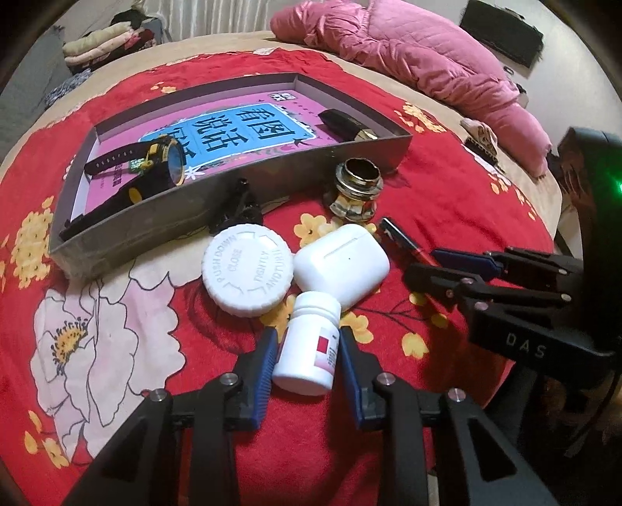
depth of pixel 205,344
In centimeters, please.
11.1 cm

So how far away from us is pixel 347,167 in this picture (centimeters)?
15.4 cm

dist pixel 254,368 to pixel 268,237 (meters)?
0.071 m

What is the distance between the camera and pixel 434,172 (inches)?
8.8 in

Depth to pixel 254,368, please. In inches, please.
3.4 in

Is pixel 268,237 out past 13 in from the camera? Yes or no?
no

